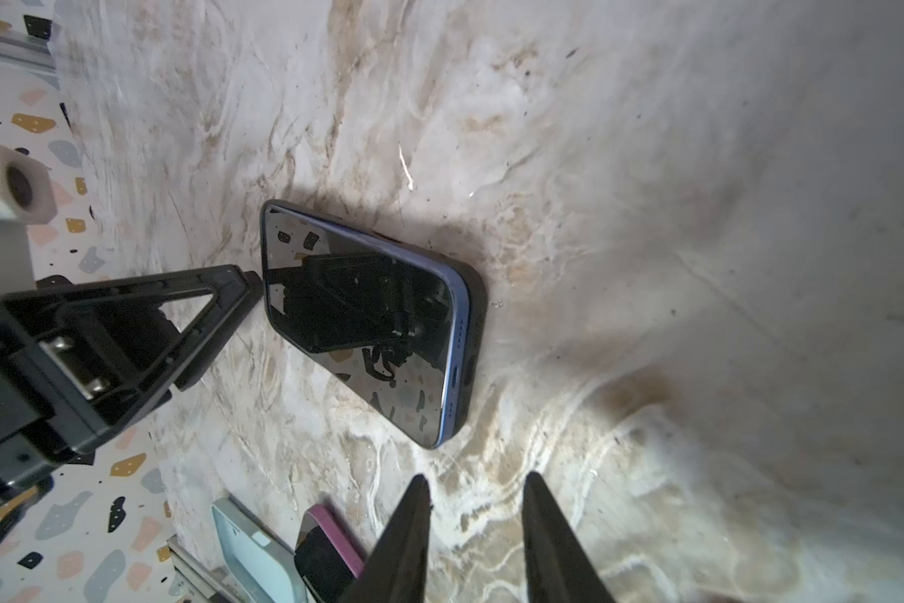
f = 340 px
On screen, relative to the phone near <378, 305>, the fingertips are lower.
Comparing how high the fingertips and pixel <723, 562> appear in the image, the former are higher.
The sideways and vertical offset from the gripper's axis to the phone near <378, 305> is 4.0 centimeters to the left and 2.1 centimeters up.
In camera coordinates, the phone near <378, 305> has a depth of 14.1 centimeters.
